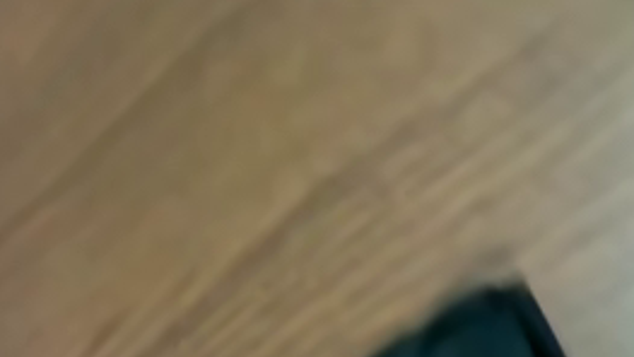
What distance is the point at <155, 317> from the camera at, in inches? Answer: 15.3 in
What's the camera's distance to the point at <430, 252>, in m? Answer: 0.284 m
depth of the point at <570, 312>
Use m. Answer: 0.243 m
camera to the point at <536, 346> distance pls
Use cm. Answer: 25.0 cm
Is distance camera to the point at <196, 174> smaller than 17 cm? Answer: no
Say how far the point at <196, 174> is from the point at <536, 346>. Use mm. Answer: 189 mm
